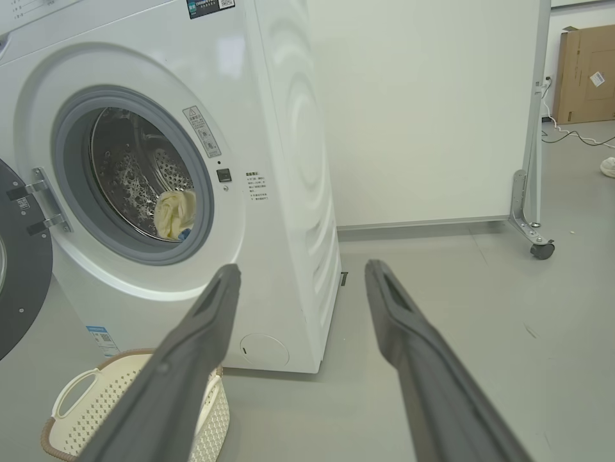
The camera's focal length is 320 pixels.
1. What's the depth to the point at <168, 289>?
about 65.2 centimeters
2. Out of the point at <214, 393> and the point at <357, 265>, which one is the farther away?
the point at <357, 265>
3. What's the depth to the point at <363, 77>?
about 97.2 centimeters
4. Which is at less depth: the point at <13, 142> or the point at <596, 192>?
the point at <13, 142>
5. Is the point at <122, 284> nearer than 90 centimeters to the camera or not? Write 1 for yes and 0 for no.
1
